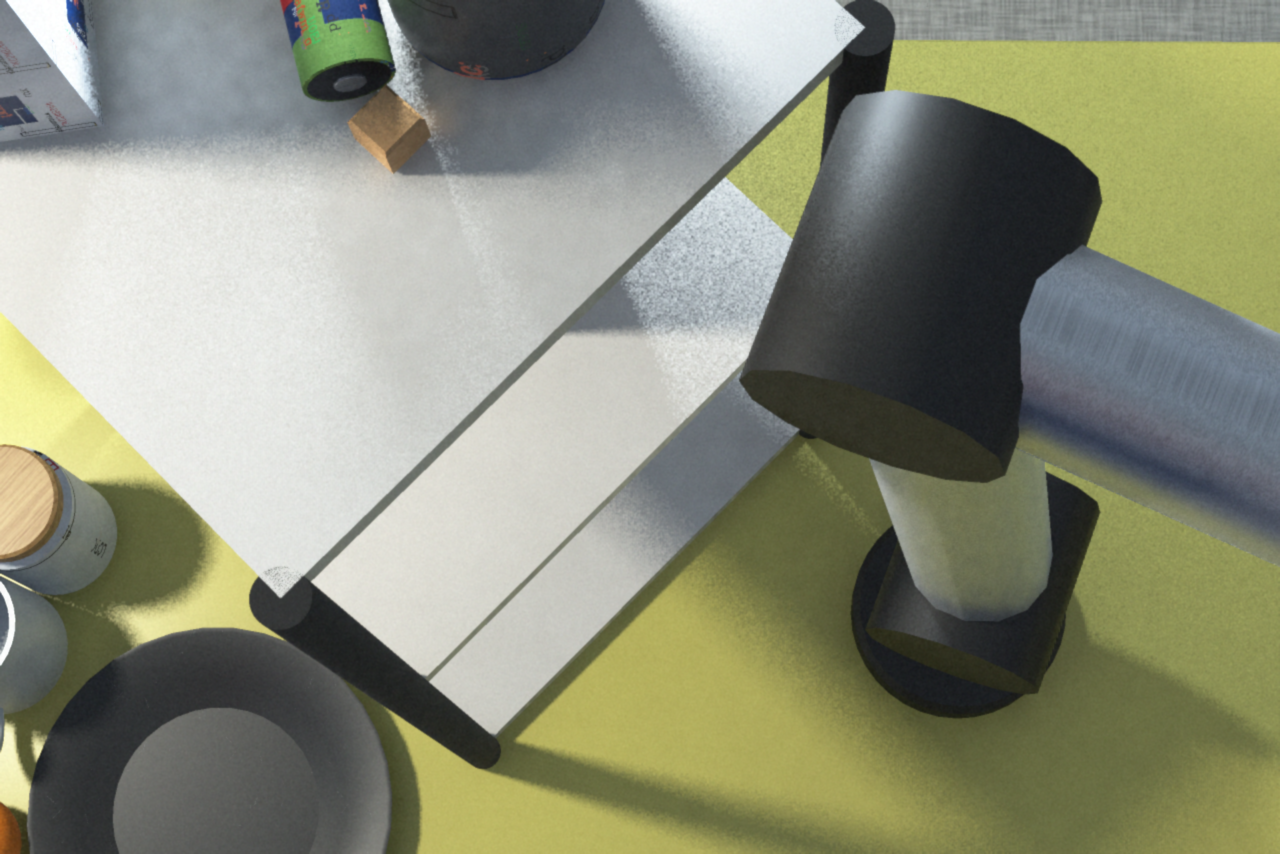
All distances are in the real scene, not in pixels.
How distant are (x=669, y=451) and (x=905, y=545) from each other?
342mm

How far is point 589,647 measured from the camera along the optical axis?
1367 millimetres

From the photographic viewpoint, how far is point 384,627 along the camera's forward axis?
1.057m

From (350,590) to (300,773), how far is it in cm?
32.6

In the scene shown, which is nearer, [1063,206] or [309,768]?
[1063,206]

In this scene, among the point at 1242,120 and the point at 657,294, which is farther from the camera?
the point at 1242,120

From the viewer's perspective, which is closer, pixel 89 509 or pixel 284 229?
pixel 284 229

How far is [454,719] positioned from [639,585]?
24.7cm

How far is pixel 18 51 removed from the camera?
2.384 feet

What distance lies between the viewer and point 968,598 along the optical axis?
3.595 ft

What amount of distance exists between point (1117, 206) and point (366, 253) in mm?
748

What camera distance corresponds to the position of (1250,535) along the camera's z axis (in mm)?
762

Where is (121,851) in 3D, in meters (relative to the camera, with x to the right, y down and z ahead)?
(-0.309, 0.253, 1.348)

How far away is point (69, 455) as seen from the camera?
1407 millimetres

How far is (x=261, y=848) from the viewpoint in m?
1.344

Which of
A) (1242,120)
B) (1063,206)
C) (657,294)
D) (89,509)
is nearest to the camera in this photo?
(1063,206)

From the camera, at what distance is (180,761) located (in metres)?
1.358

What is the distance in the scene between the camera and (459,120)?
79.2 centimetres

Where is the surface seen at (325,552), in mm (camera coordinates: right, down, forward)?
(-105, 42, 760)

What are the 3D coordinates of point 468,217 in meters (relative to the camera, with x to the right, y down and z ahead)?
(-0.059, -0.073, 0.784)

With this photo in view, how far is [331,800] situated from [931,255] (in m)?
0.729

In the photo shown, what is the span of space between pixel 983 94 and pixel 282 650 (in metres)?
0.558

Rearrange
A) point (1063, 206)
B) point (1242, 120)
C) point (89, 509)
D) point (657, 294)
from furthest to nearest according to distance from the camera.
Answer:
point (1242, 120)
point (89, 509)
point (657, 294)
point (1063, 206)
